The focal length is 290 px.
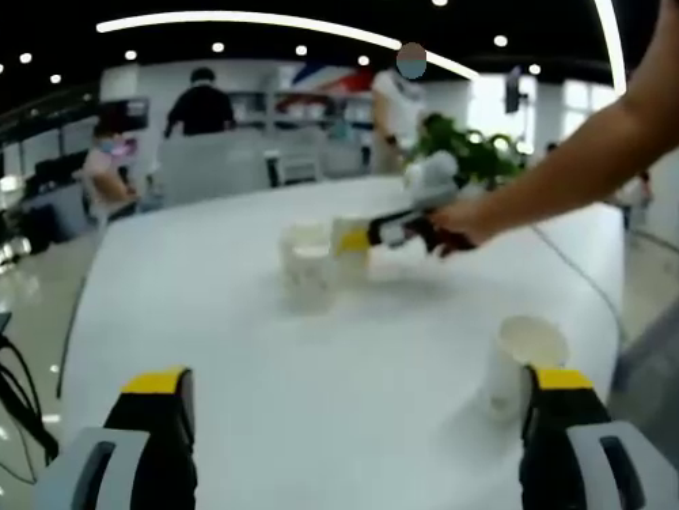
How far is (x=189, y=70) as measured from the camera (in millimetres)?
3745

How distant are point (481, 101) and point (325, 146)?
4231 millimetres

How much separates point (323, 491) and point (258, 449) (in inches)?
2.68

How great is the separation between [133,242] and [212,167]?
0.51m

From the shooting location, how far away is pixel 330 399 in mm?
261

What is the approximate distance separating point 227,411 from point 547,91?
6265mm

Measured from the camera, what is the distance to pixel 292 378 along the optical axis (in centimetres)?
28.5

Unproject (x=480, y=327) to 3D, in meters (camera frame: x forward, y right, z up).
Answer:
(0.356, 0.192, -0.100)

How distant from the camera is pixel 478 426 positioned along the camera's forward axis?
21.6cm

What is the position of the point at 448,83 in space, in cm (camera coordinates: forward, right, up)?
(544.4, 248.8, 390.5)

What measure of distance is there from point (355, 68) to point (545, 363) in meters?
6.74

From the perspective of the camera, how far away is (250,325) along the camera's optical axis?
1.196ft

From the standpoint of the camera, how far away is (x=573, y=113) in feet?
11.47

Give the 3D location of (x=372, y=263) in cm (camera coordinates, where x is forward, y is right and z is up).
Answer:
(54.0, 6.2, -1.5)

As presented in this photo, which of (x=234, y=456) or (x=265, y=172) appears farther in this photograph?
(x=265, y=172)

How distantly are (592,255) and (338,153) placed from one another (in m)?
2.82

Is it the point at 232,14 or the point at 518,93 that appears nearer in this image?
the point at 518,93

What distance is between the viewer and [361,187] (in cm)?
120.3

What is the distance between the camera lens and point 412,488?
0.551 ft

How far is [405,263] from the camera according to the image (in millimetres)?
541

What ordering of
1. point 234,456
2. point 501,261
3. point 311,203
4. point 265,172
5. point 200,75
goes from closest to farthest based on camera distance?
point 234,456 < point 501,261 < point 311,203 < point 265,172 < point 200,75

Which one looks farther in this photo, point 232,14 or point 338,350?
point 232,14

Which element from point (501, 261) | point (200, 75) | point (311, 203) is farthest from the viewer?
point (200, 75)
